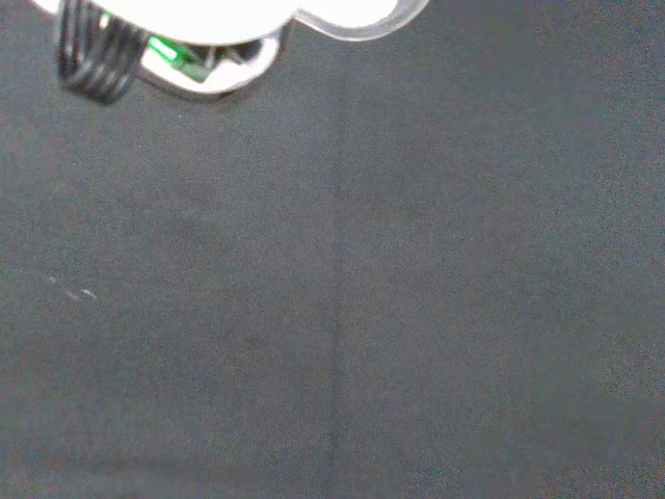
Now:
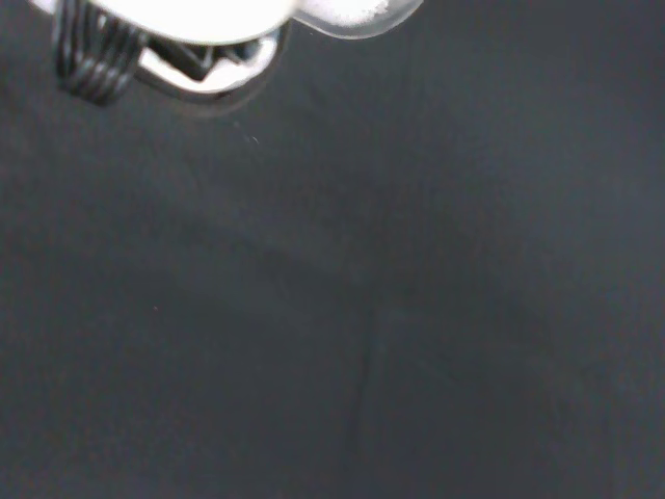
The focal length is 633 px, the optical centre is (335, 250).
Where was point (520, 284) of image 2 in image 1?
[607, 390]
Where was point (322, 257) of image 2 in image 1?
[233, 452]
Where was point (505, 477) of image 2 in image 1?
out of view
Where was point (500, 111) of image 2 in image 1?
[510, 139]
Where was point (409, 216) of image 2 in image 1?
[385, 337]
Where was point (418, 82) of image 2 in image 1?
[367, 138]
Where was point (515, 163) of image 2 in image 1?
[553, 204]
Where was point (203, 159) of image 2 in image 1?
[4, 356]
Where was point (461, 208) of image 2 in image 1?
[475, 297]
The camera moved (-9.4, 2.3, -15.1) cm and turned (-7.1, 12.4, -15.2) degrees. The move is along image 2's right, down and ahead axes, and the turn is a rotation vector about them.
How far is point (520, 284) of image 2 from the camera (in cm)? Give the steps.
Match in image 1: (607, 390)
Lens distortion: small
Without the rotation = (607, 390) rotated by (7.1, -12.4, 15.2) degrees = (422, 348)
Disparity in x = 422 - 520 = -98 px
Pixels from centre = 422 - 335 = 87 px
Depth = (focal length * move right - pixels from centre * move ahead) / disparity = (633 * (-9.4) - 87 * (-15.1)) / (-98) = (-5950.2 - (-1313.7)) / (-98) = -4636.5 / (-98) = 47.3 cm
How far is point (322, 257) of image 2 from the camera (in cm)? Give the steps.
Match in image 1: (233, 452)
Lens distortion: small
Without the rotation = (233, 452) rotated by (7.1, -12.4, 15.2) degrees = (49, 327)
Disparity in x = 49 - 322 = -273 px
Pixels from centre = 49 - 335 = -286 px
Depth = (focal length * move right - pixels from centre * move ahead) / disparity = (633 * (-9.4) - (-286) * (-15.1)) / (-273) = (-5950.2 - 4318.6) / (-273) = -10268.8 / (-273) = 37.6 cm
